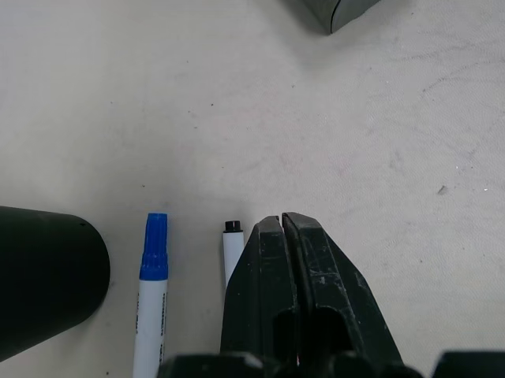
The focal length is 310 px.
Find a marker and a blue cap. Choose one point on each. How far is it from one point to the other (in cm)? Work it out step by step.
Marker: at (151, 302), depth: about 13.4 cm
Blue cap: at (155, 257), depth: about 13.4 cm
Offset in the image plane: about 1.9 cm
Depth offset = 13.4 - 13.4 = 0.0 cm
Distance = sqrt(offset in the image plane^2 + depth offset^2) = sqrt(1.9^2 + 0.0^2) = 1.9 cm
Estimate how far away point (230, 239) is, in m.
0.130
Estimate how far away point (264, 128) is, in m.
0.147
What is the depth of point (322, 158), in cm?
14.1
